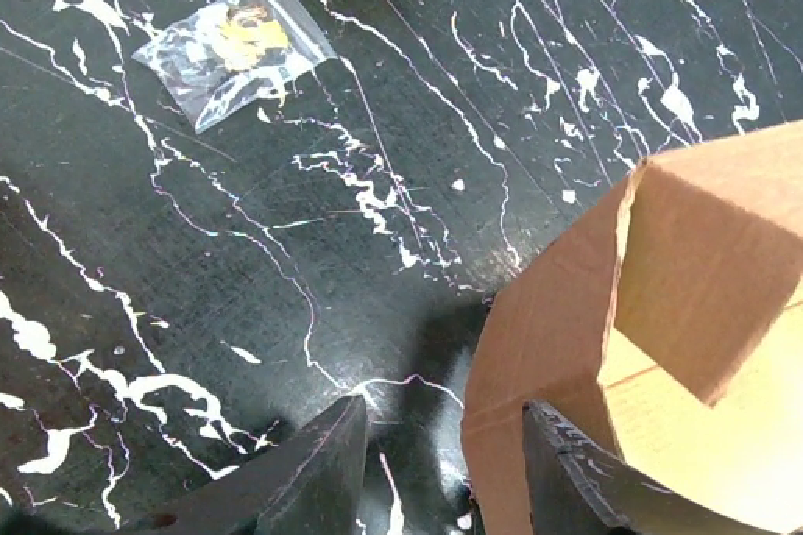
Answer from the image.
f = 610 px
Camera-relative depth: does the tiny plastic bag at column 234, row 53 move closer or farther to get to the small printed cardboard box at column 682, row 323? closer
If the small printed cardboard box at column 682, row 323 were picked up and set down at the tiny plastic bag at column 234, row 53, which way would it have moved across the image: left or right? left
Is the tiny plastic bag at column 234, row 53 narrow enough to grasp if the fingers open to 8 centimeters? yes
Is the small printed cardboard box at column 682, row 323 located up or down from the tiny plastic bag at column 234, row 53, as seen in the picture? down
